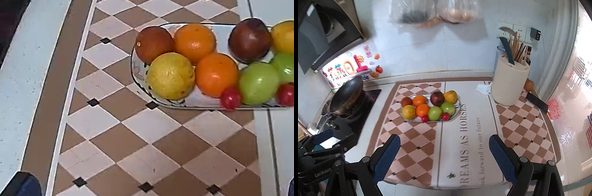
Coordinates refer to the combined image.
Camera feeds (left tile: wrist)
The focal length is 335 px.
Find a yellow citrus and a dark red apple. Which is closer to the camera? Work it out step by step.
Yellow citrus: pixel (170, 75), depth: about 42.2 cm
Dark red apple: pixel (249, 38), depth: about 46.6 cm
Compare the depths: 42.2 < 46.6
Closer to the camera: yellow citrus
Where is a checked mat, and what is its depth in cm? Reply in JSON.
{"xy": [161, 190], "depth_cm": 39.5}
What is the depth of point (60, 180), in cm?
39.8
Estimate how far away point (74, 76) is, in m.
0.498
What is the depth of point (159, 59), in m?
0.434
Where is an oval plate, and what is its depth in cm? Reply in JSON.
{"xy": [194, 104], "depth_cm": 45.7}
